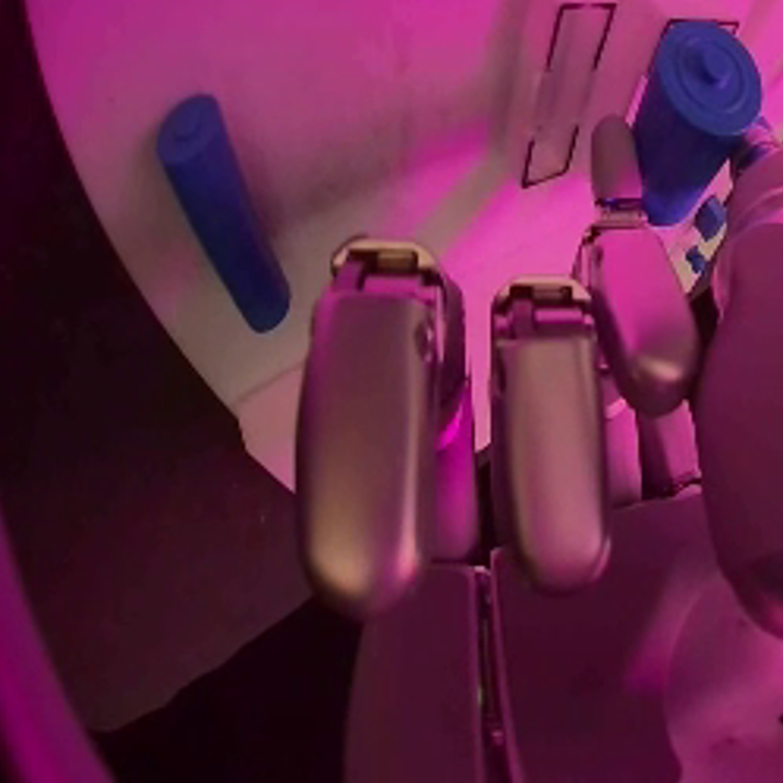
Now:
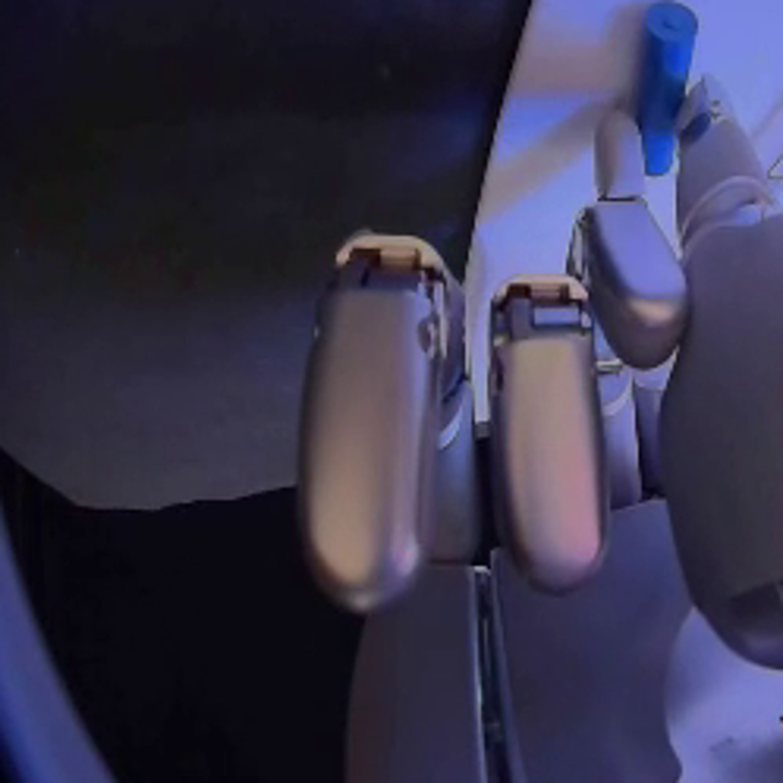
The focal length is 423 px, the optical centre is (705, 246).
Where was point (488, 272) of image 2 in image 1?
[270, 419]
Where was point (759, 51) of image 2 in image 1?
[402, 52]
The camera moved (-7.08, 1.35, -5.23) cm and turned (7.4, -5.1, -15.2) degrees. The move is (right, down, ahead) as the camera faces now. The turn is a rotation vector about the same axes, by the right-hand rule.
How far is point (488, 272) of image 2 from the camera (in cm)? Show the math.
In image 1: (270, 419)
Lens distortion: too large to triangulate
Depth by eye ≈ 16.3 cm
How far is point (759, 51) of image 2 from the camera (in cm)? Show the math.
In image 1: (402, 52)
Lens distortion: too large to triangulate
Depth by eye ≈ 14.2 cm
